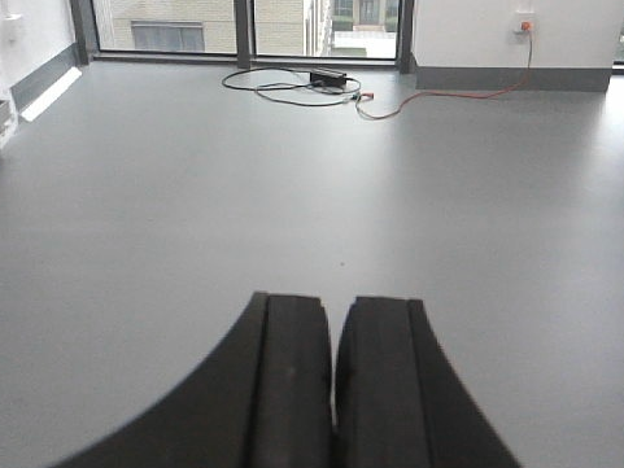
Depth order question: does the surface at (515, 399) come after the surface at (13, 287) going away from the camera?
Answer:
no
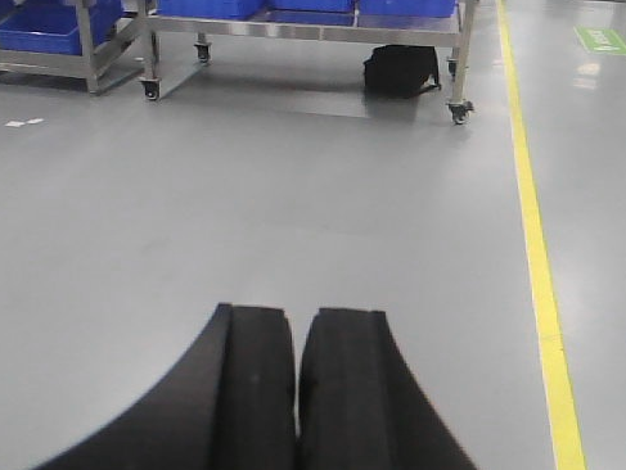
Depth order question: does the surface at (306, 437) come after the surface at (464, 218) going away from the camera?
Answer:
no
